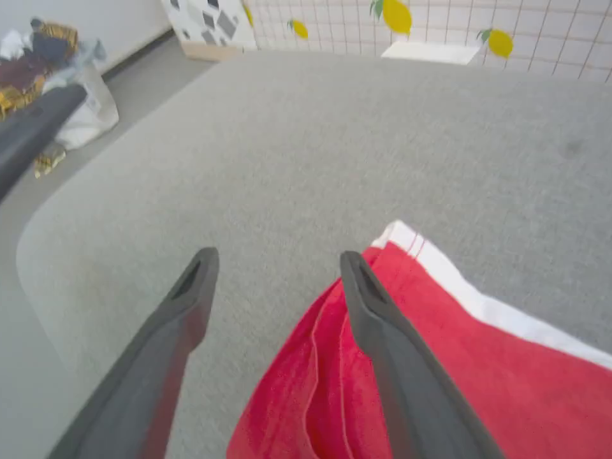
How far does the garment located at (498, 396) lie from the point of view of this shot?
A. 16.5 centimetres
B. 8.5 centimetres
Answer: A
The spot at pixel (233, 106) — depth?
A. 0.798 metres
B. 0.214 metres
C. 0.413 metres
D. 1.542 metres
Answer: C
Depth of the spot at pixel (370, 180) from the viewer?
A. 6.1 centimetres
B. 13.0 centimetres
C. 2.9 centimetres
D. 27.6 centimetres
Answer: D
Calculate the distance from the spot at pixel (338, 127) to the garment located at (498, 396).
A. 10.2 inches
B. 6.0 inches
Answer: A
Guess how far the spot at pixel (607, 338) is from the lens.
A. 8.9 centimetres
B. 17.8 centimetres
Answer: B
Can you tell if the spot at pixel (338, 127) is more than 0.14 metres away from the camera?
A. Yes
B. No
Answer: A
